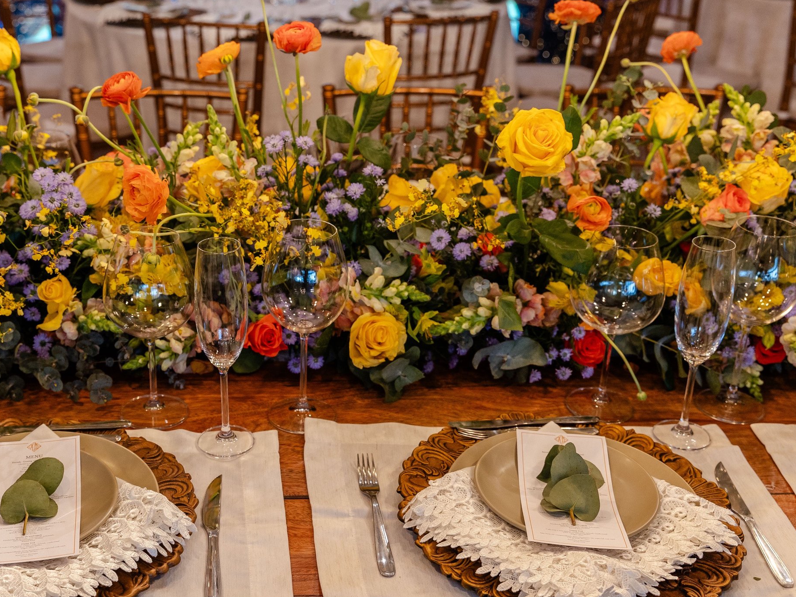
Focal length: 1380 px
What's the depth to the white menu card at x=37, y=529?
From the lens, the white menu card at x=37, y=529 is about 1.29 metres away.
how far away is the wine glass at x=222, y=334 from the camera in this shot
The wine glass at x=222, y=334 has a depth from the camera of 1.41 metres.
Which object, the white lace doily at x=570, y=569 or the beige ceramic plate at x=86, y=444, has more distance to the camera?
Between the white lace doily at x=570, y=569 and the beige ceramic plate at x=86, y=444, the one lying at greater depth is the beige ceramic plate.
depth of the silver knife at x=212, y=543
From the lens, the silver knife at x=212, y=543 is about 1.33 metres away.
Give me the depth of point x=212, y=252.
Point x=212, y=252 lies at roughly 1.38 metres from the camera.
